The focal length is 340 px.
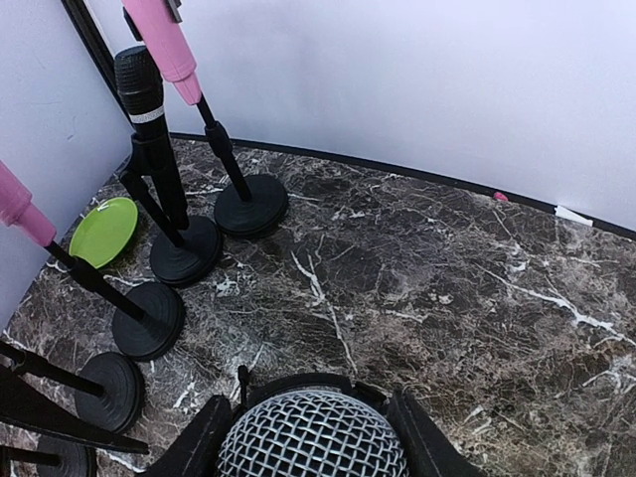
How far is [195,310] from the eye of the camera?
40.3 centimetres

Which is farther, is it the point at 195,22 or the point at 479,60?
the point at 195,22

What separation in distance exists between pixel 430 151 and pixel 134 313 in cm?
44.6

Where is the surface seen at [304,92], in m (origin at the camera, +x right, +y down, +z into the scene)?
(-0.006, -0.211, 0.461)

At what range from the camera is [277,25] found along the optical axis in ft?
1.251

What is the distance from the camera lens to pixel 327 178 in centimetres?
49.0

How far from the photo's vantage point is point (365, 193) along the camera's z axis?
46.1cm

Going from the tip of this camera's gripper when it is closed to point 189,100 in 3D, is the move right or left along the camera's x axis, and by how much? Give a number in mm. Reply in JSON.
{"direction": "left", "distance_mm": 112}

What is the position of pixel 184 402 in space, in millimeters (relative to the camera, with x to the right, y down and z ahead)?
(-140, 184, 336)

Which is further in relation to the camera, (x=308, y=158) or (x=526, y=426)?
(x=308, y=158)

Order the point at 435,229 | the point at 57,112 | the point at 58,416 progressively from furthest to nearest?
the point at 57,112
the point at 435,229
the point at 58,416

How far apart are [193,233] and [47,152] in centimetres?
38.6

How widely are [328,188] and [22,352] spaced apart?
1.407 ft

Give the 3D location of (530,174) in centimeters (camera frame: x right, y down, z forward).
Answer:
(30.4, -8.9, 39.5)

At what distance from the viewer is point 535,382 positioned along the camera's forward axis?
0.277 metres

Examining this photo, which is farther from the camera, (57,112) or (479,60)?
(57,112)

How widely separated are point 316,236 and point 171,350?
0.232 meters

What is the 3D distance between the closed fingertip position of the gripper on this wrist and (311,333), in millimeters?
273

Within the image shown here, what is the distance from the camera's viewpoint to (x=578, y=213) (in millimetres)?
393

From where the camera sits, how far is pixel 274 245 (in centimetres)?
43.8

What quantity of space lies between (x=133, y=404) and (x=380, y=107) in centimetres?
48.5

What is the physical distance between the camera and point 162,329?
0.377 meters

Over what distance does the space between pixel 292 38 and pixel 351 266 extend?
302 mm

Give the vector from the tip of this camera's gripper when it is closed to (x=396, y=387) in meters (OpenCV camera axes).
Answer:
(0.087, 0.096, 0.218)

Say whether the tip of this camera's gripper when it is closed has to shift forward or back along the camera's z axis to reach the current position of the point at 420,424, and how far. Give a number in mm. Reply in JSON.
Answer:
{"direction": "back", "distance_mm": 22}

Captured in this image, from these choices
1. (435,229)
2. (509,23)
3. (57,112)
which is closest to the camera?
(509,23)

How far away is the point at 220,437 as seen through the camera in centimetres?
7.4
